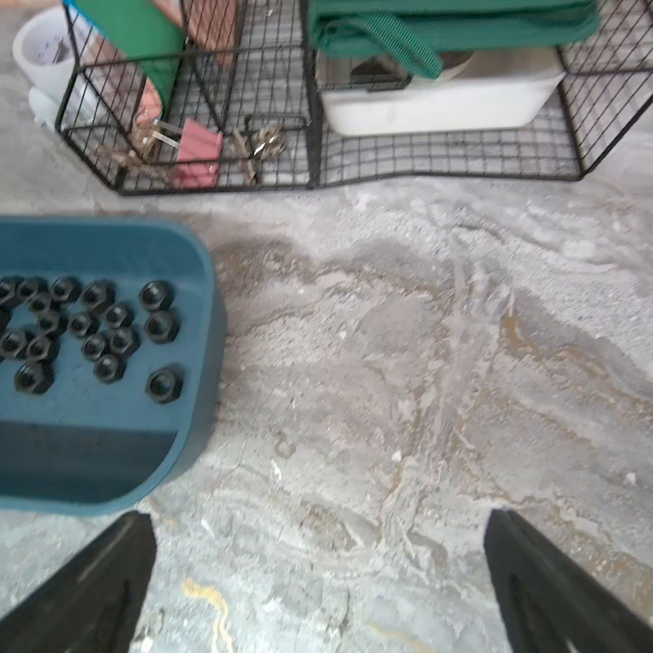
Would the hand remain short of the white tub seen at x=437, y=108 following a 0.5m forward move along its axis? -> No.
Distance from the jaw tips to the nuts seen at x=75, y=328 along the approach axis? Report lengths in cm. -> 19.0cm.
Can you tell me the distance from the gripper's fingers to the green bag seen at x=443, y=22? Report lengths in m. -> The green bag seen at x=443, y=22 is 0.264m away.
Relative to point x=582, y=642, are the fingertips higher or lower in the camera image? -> The fingertips are higher in the camera image.
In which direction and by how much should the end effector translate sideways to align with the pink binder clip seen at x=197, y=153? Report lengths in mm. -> Best guess: 113mm to the left.
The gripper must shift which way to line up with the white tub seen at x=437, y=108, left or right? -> From what I can see, right.
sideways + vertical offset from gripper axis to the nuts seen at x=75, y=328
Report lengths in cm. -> The alignment correction needed for the nuts seen at x=75, y=328 in the gripper frame is 19.6cm to the left and 4.4cm down.
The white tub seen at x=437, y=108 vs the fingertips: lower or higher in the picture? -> In the picture, the white tub seen at x=437, y=108 appears higher than the fingertips.
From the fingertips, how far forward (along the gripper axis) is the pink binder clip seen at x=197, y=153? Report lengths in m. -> The pink binder clip seen at x=197, y=153 is 0.283m ahead.
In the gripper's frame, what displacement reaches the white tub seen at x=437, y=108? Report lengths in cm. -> Go 8.6cm to the right, 10.0cm up and 26.1cm forward.
